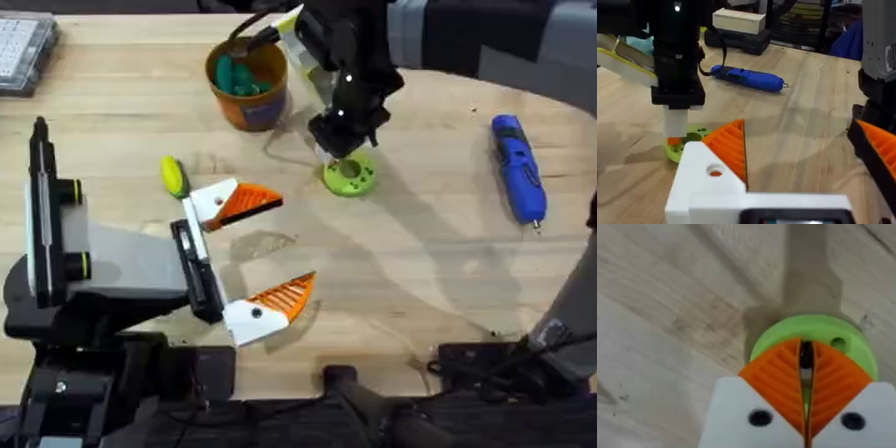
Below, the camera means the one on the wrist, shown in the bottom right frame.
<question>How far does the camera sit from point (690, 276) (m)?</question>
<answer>0.211 m</answer>
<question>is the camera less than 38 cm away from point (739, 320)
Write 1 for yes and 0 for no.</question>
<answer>1</answer>
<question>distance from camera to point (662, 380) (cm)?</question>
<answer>25.6 cm</answer>
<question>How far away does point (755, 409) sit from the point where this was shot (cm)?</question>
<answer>14.5 cm</answer>
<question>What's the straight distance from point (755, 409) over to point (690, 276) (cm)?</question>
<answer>10.4 cm</answer>
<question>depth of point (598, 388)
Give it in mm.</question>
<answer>267 mm</answer>
